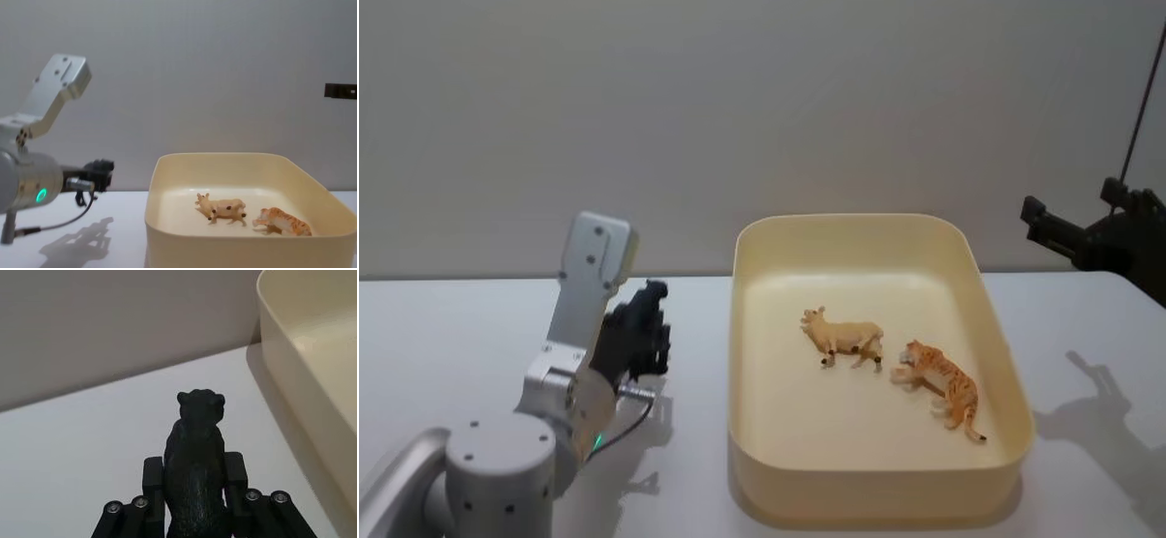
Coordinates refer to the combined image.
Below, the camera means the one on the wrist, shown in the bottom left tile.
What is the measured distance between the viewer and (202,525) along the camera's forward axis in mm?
141

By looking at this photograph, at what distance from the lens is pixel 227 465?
6.24 inches

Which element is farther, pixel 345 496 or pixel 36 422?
pixel 36 422

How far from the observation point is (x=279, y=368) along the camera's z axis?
289mm

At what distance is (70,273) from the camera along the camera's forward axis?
0.856 ft

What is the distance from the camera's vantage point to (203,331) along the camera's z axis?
1.077 ft

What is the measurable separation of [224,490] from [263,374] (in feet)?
0.649

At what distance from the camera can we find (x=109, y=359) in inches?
12.70

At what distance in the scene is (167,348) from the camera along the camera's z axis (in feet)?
1.085

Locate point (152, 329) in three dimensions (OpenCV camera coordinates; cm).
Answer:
(-2.2, -6.1, 31.3)

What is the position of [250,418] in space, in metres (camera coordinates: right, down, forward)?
(0.057, 0.011, 0.305)

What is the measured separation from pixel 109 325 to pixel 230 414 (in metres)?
0.120

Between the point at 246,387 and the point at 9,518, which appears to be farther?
the point at 246,387

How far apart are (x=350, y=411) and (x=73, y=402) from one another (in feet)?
0.720

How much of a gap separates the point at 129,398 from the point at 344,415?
0.579 ft

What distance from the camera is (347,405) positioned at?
0.289 m
